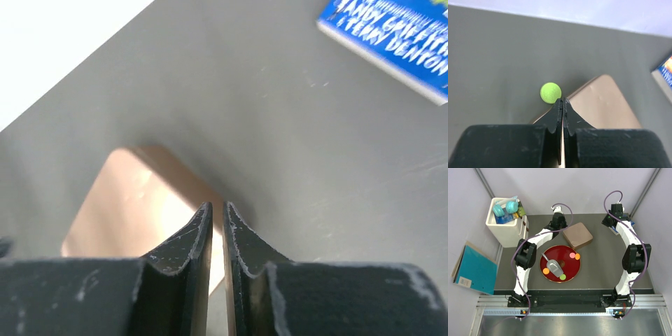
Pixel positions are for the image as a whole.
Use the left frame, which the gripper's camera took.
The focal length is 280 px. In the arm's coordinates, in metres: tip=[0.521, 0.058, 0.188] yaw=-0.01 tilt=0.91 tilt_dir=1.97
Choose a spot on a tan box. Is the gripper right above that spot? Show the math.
Tan box: at (133, 203)
Spot straight below the gripper: (286, 180)
Offset right in the image ≈ -0.149 m
Offset up in the image ≈ -0.026 m
Image right, in the arm's axes = (cos(yaw), sin(yaw)) = (cos(-0.01), sin(-0.01)) = (1.000, -0.010)
Image up, in the arm's axes = (-sin(yaw), cos(yaw)) = (0.010, 1.000)
Move = offset right × image right + offset up × image up = -0.149 × (1.000, -0.010) + (-0.026) × (0.010, 1.000) = (-0.149, -0.025) m
Goal = tip + move = (0.521, 0.058) + (-0.149, -0.025) = (0.372, 0.033) m
Distance to move = √((-0.149)² + (-0.025)²) = 0.151 m
Lined up (within 0.02 m)? 0.151 ≥ 0.02, so no
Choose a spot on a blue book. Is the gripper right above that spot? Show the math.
Blue book: at (392, 35)
Spot straight below the gripper: (286, 180)
Offset right in the image ≈ 0.091 m
Offset up in the image ≈ 0.128 m
Image right, in the arm's axes = (cos(yaw), sin(yaw)) = (cos(-0.01), sin(-0.01)) = (1.000, -0.010)
Image up, in the arm's axes = (-sin(yaw), cos(yaw)) = (0.010, 1.000)
Move = offset right × image right + offset up × image up = 0.091 × (1.000, -0.010) + 0.128 × (0.010, 1.000) = (0.092, 0.127) m
Goal = tip + move = (0.521, 0.058) + (0.092, 0.127) = (0.613, 0.185) m
Distance to move = √(0.092² + 0.127²) = 0.157 m
Lined up (within 0.02 m)? 0.157 ≥ 0.02, so no
